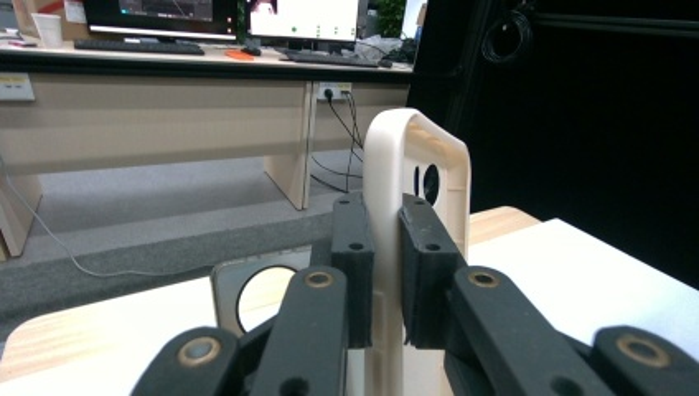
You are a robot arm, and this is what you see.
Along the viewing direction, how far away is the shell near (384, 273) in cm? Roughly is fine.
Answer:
~10 cm
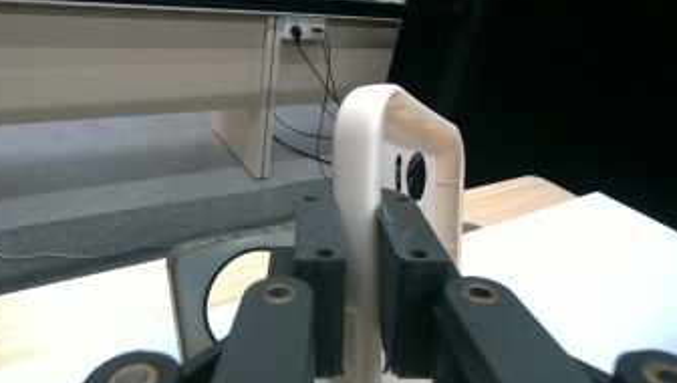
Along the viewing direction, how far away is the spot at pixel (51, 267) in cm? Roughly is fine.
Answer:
~127 cm
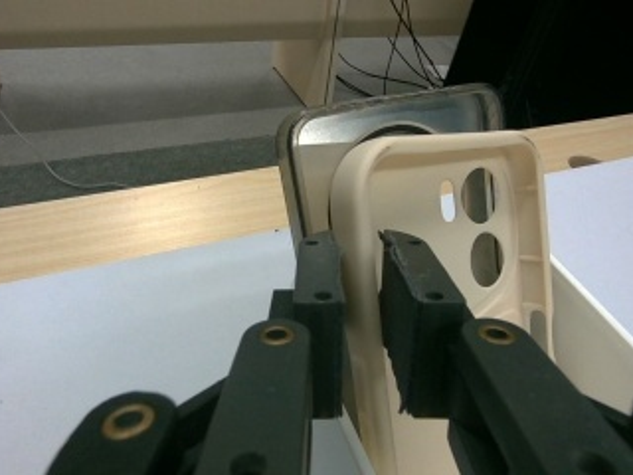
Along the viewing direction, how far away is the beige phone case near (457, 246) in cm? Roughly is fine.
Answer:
~14 cm
